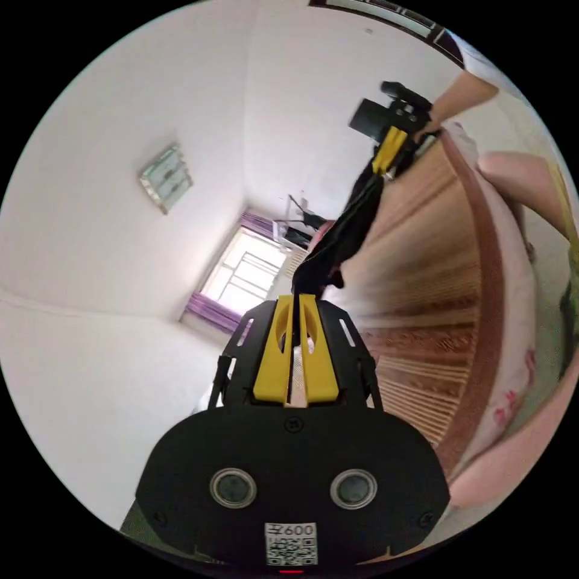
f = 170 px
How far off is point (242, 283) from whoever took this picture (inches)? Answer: The camera is separated from point (242, 283) by 226.6 inches.
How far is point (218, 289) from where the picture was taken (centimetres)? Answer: The depth of point (218, 289) is 556.7 centimetres.
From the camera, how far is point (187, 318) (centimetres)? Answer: The range from the camera to point (187, 318) is 500.1 centimetres.
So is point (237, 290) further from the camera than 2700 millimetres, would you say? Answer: Yes
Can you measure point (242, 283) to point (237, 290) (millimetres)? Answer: As the crow flies, point (242, 283) to point (237, 290) is 273 millimetres.
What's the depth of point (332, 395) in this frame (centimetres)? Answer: The distance from the camera to point (332, 395) is 6.2 centimetres.
